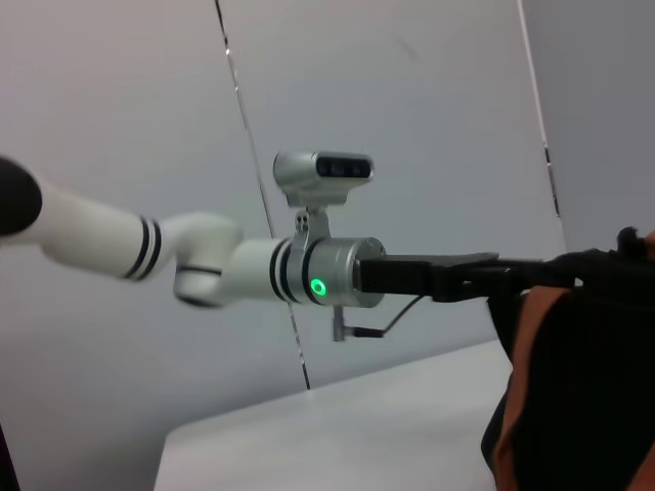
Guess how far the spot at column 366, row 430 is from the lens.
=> 699 millimeters
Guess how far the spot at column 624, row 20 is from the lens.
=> 711 millimeters
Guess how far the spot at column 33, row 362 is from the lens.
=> 799 millimeters
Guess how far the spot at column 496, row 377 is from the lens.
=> 768 millimeters
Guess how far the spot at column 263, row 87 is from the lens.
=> 816 millimeters
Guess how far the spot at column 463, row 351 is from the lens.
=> 879 millimeters
